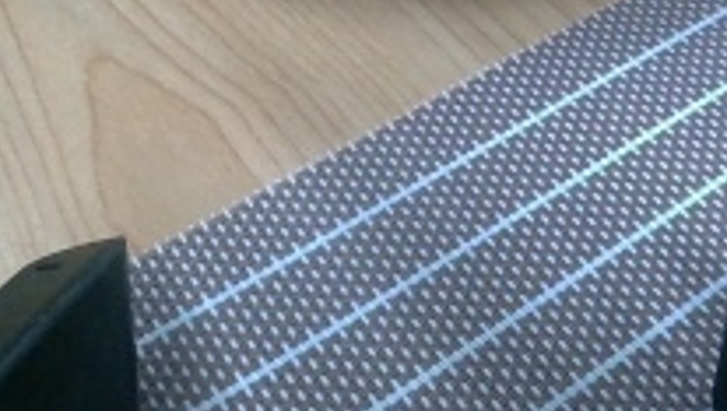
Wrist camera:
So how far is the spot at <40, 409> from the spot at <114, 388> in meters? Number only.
0.014
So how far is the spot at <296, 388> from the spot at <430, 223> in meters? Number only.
0.032
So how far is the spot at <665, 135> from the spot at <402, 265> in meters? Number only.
0.050
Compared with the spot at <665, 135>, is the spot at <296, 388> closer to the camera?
Yep.
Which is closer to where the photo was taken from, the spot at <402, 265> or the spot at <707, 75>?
spot at <402, 265>
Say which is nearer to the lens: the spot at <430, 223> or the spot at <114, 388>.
spot at <114, 388>
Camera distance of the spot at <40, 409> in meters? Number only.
0.069
